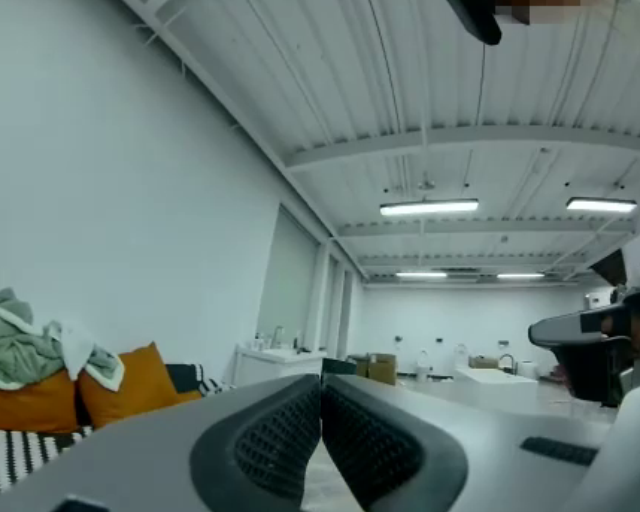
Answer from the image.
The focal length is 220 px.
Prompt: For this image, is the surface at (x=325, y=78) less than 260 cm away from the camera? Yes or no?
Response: yes

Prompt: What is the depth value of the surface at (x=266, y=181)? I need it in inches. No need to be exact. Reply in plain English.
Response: The surface at (x=266, y=181) is at a depth of 94 in.

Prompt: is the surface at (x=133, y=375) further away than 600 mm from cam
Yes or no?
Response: yes

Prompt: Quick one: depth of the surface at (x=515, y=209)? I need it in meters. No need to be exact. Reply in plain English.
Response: The range from the camera to the surface at (x=515, y=209) is 2.65 m.

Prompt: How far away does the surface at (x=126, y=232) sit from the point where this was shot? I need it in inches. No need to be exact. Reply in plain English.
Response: Along the camera's viewing axis, the surface at (x=126, y=232) is 43 in out.

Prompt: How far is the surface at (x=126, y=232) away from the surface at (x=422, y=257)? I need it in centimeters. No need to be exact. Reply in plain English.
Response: The straight-line distance between the surface at (x=126, y=232) and the surface at (x=422, y=257) is 509 cm.

